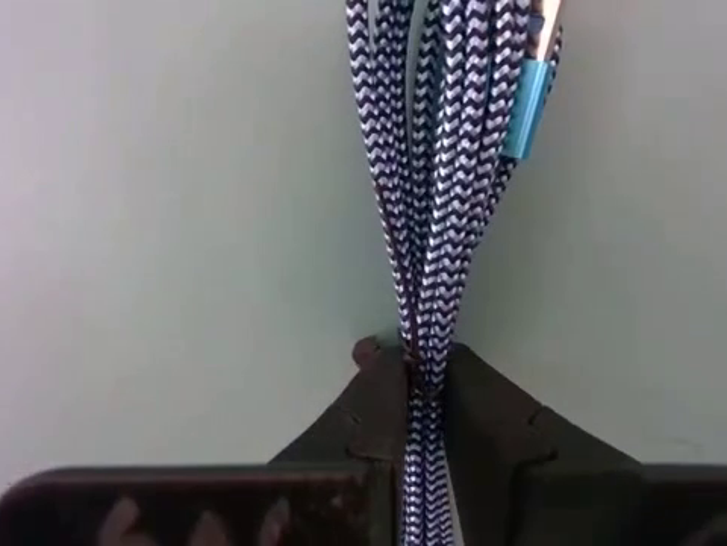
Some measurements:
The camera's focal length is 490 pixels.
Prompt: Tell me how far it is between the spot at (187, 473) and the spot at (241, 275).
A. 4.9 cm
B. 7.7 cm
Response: B

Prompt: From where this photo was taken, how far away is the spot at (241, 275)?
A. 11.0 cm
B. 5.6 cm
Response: A

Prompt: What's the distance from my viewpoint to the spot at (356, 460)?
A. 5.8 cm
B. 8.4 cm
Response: A

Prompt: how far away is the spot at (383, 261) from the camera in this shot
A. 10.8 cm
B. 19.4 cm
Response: A

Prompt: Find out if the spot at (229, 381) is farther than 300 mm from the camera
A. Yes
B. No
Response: B

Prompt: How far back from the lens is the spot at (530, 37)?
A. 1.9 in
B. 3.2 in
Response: B

